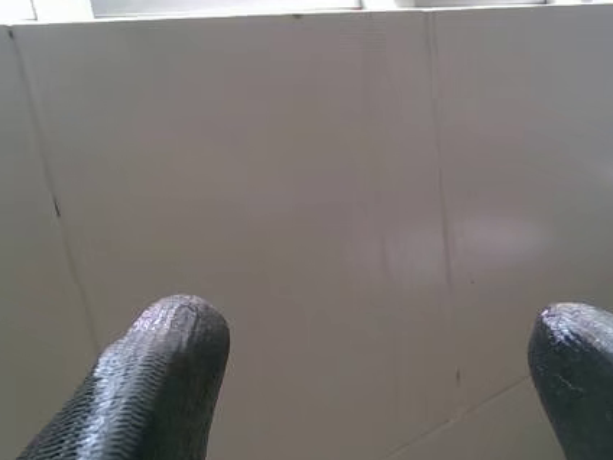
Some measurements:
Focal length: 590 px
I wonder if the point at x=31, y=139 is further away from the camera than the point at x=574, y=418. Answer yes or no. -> yes
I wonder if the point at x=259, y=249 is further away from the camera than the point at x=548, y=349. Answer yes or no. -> yes
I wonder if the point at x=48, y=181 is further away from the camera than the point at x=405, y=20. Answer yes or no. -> no
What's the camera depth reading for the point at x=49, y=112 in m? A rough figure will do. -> 0.22 m, roughly.
